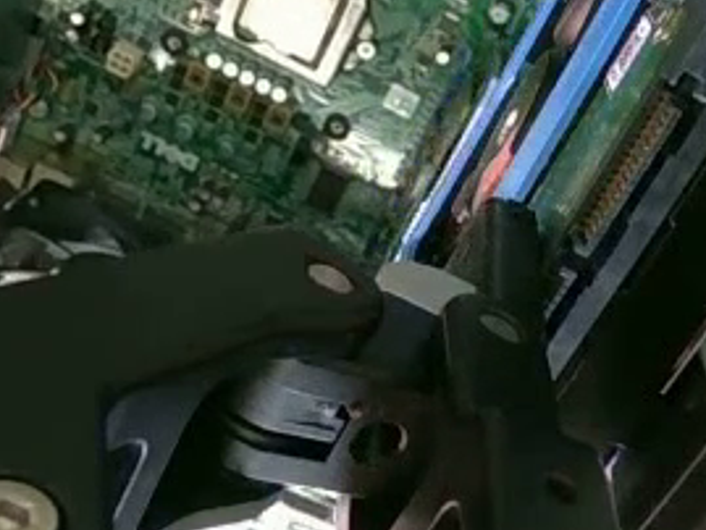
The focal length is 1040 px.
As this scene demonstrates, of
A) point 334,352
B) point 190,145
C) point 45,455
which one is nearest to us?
point 45,455

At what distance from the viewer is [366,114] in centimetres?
46.1

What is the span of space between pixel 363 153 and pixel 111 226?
0.111m

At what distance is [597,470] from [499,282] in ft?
0.130

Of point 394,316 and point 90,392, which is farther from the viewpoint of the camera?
point 394,316

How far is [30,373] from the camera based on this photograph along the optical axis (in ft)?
0.273

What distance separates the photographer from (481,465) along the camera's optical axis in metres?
0.089

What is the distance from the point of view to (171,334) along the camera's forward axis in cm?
9.4

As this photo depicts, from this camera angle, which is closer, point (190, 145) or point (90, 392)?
point (90, 392)

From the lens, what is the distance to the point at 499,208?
0.493ft

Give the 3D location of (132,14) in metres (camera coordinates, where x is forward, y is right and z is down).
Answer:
(0.461, -0.089, -0.102)

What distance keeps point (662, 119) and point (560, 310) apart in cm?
2.7

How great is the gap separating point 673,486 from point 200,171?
1.256 feet

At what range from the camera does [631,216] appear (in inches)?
5.10

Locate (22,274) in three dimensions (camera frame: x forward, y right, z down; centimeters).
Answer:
(39.4, -11.6, 0.4)

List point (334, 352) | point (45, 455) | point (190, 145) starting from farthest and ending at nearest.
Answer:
point (190, 145), point (334, 352), point (45, 455)

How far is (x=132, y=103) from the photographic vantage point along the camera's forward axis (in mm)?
476

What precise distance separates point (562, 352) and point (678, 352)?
15mm

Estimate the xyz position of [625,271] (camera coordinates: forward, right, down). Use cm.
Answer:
(13.1, 3.5, 0.1)

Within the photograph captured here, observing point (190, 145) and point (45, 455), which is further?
point (190, 145)

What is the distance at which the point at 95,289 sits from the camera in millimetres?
95

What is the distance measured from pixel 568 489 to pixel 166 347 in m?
0.037

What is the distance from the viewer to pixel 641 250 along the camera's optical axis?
0.425 ft
